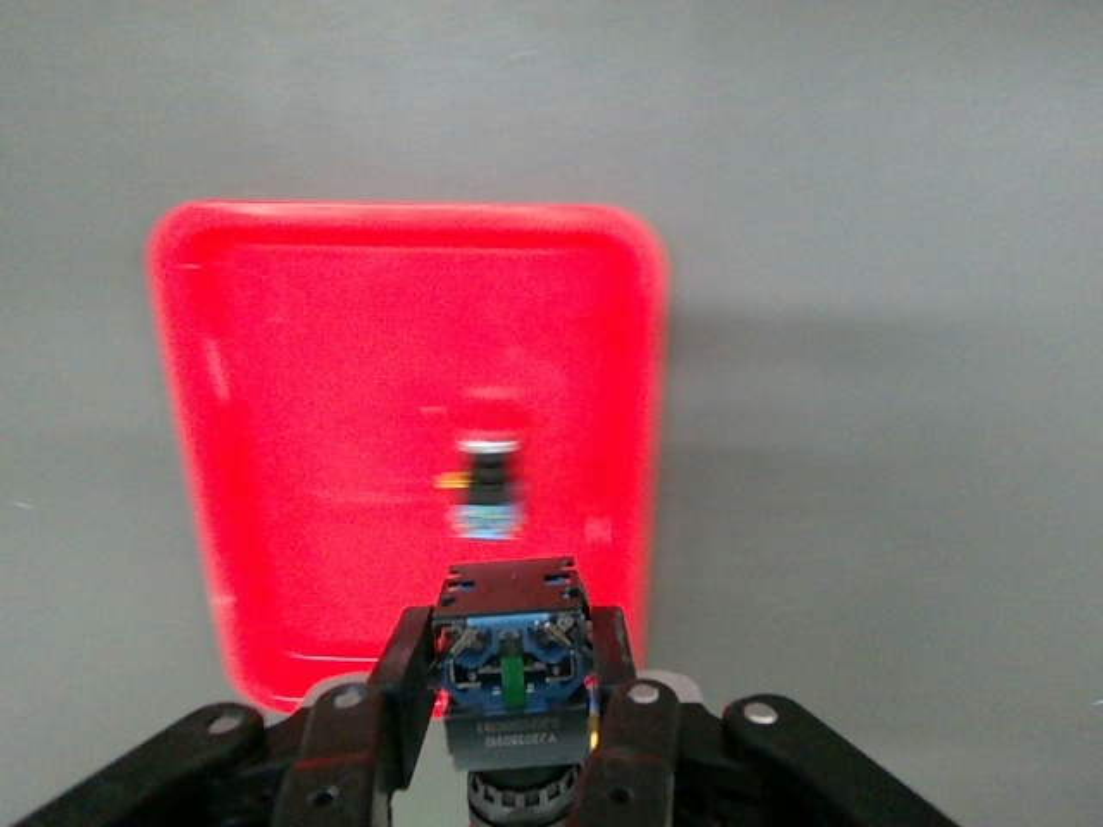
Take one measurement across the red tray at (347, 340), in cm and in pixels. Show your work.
Physical size ≈ 27.3 cm
Edge pixels: (185, 455), (654, 455)
Apparent size = 654 − 185 = 469 px
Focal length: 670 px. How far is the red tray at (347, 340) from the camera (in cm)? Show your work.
Depth = focal length × physical size ÷ apparent size = 670 × 27.3 ÷ 469 = 39.0 cm
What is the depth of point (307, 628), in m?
0.457
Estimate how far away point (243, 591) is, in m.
0.422
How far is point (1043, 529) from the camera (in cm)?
42.5
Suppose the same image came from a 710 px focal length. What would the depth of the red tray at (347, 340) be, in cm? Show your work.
Depth = focal length × physical size ÷ apparent size = 710 × 27.3 ÷ 469 = 41.3 cm
